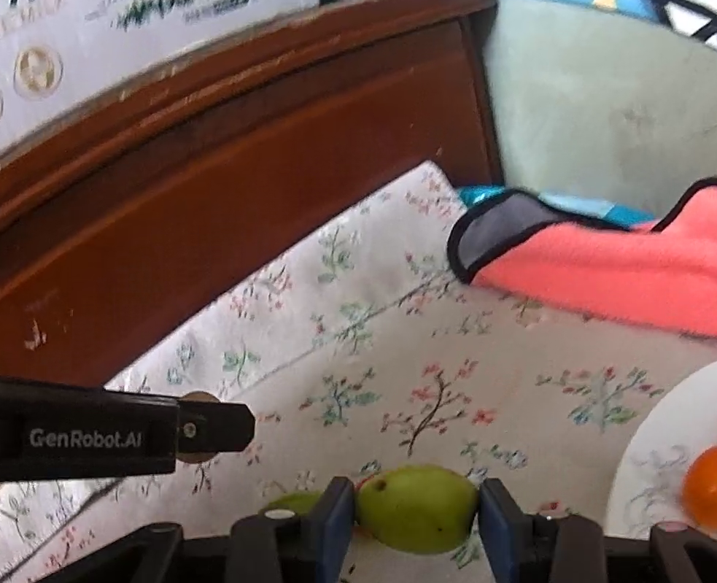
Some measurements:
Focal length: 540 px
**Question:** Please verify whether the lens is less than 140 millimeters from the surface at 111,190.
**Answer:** No

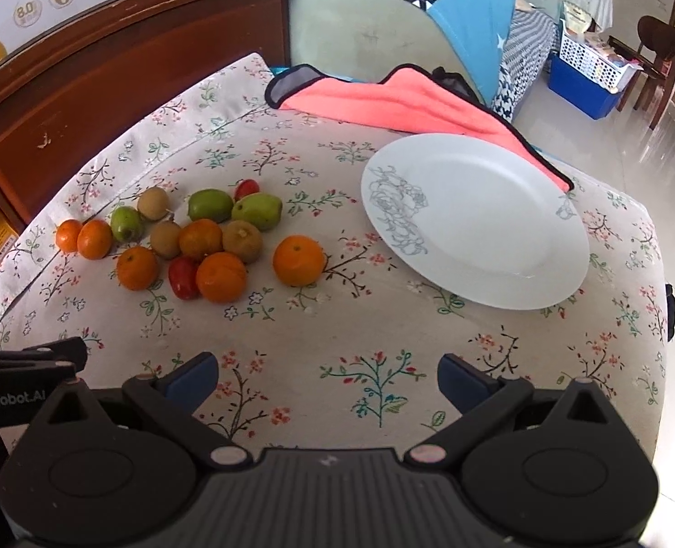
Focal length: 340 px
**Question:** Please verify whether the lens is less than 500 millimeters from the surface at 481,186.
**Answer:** Yes

